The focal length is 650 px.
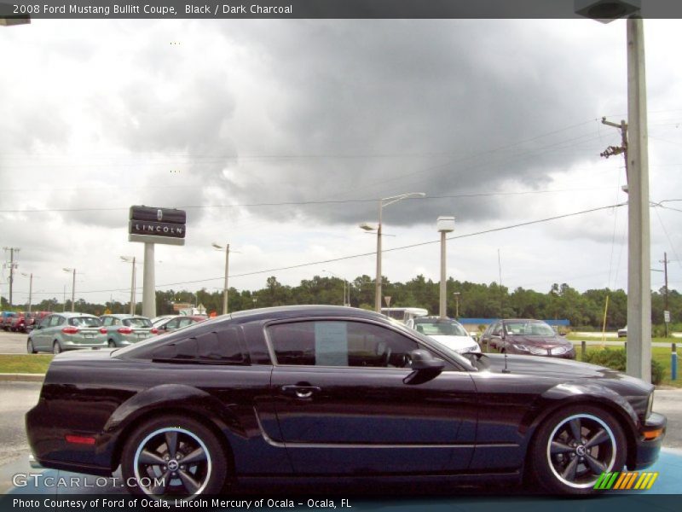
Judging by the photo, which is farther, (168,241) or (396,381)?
(168,241)

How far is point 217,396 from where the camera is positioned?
431 cm

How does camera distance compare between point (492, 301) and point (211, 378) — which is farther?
point (492, 301)

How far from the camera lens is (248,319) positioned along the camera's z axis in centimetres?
467

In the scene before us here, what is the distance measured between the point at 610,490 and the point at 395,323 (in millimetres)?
1928

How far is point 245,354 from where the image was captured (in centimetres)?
452

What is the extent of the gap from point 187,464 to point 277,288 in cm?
6029

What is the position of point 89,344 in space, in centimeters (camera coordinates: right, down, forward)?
(-882, 310, 2295)

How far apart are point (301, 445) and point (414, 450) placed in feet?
2.48

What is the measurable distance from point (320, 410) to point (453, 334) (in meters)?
13.4

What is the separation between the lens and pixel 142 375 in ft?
14.4

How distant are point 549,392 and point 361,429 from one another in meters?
1.35

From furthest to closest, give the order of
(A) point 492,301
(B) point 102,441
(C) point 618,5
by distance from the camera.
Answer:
(A) point 492,301 → (C) point 618,5 → (B) point 102,441

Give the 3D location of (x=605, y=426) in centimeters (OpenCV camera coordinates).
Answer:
(186, 120, 459)

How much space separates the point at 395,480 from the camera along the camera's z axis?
14.3ft

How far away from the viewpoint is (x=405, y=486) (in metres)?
4.47

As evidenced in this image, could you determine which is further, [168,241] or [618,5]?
[168,241]

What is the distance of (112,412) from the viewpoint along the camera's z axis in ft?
14.0

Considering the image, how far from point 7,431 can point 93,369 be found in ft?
14.6

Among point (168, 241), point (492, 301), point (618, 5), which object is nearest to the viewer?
point (618, 5)

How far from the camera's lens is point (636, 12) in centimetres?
934

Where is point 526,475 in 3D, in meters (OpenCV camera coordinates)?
(1.29, 1.52, 4.54)

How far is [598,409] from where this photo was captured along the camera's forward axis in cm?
460
